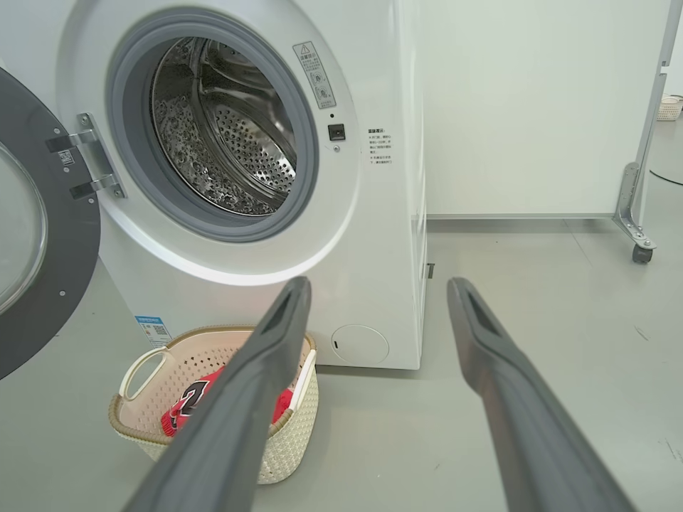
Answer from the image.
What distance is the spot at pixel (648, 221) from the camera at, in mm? 1033
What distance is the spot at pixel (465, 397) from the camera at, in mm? 594
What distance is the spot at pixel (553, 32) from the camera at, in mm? 850
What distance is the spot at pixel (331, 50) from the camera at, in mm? 442
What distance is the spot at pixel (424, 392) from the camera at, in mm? 620
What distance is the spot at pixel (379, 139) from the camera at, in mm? 460
